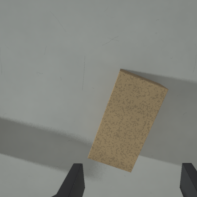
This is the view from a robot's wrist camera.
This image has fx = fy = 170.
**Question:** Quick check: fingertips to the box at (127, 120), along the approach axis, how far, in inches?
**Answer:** 3.9 inches

